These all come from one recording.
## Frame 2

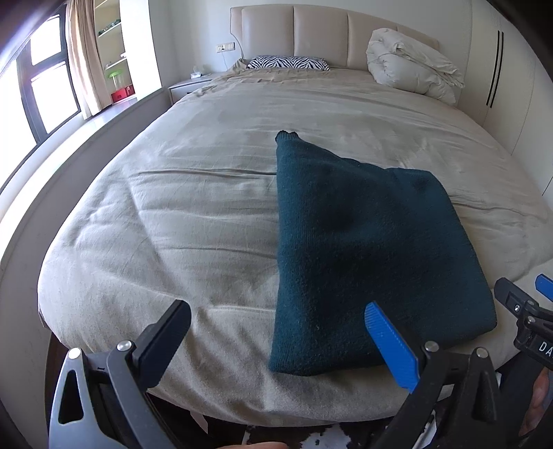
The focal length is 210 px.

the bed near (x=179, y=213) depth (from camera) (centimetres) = 26.8
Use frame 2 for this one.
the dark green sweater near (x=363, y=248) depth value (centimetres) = 18.4
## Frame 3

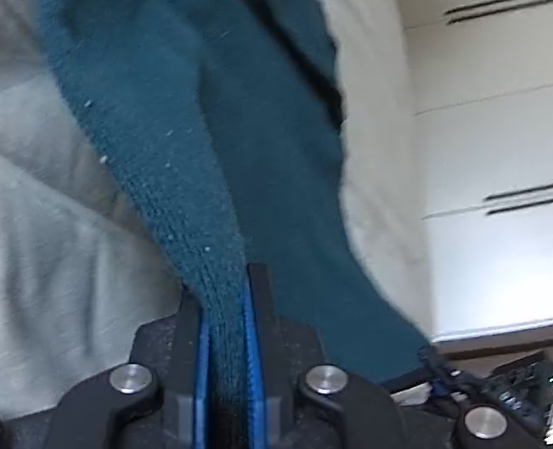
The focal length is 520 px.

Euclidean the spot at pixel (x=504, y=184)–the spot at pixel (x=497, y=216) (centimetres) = 14.2
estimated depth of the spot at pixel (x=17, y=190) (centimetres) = 16.2
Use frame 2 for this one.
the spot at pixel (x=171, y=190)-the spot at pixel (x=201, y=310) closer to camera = spot at pixel (x=201, y=310)
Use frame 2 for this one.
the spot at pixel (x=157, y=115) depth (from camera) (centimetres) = 148.3
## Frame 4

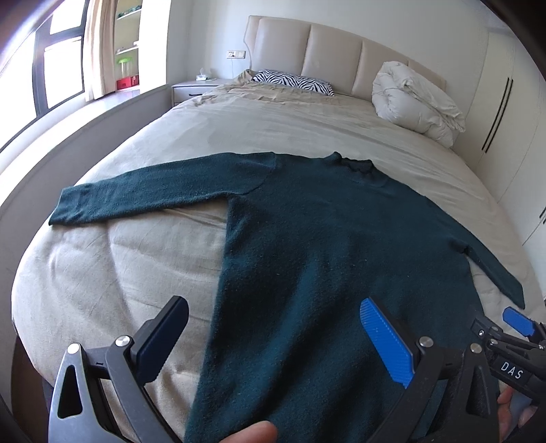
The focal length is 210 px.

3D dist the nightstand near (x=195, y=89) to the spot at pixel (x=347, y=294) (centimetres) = 199.0
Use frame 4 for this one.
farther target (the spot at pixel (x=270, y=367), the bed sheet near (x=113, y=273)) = bed sheet near (x=113, y=273)
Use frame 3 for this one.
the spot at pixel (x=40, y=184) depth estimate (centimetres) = 17.4
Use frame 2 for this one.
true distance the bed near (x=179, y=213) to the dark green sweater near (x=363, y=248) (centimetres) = 23.4
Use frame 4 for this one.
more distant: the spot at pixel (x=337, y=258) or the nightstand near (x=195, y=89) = nightstand near (x=195, y=89)
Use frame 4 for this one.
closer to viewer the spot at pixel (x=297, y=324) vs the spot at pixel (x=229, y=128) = spot at pixel (x=297, y=324)
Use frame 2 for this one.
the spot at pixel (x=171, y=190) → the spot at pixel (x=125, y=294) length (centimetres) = 18.0
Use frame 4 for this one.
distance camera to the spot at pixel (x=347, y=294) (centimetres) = 20.7
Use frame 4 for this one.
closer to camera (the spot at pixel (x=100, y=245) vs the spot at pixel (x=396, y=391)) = spot at pixel (x=396, y=391)
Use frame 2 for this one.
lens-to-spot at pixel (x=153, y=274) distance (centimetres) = 21.0
